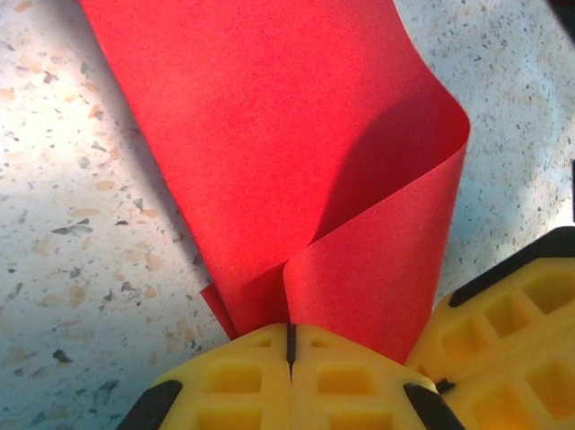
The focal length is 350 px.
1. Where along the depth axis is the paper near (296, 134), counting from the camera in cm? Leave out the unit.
9.8
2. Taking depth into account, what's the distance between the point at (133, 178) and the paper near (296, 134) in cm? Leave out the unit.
4.4
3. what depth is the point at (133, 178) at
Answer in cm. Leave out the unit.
7.8
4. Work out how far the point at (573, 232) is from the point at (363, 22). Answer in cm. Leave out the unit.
8.4
